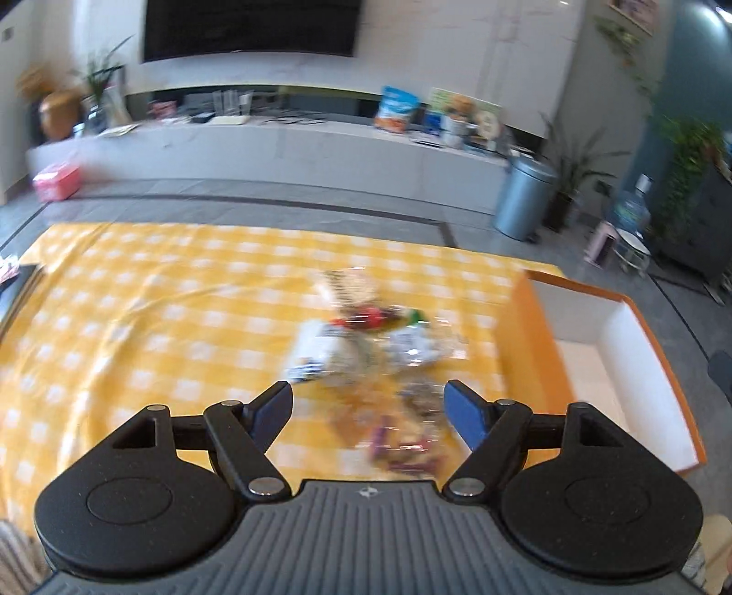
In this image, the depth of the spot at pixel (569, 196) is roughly 1.69 meters.
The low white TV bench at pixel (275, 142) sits 1.47 meters from the camera.
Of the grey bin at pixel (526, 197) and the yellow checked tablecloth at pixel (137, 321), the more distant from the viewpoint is the grey bin.
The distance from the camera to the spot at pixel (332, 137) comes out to 1.47 meters.
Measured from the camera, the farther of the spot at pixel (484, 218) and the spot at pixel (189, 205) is the spot at pixel (484, 218).
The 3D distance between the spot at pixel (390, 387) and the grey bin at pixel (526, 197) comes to 1.45 meters.
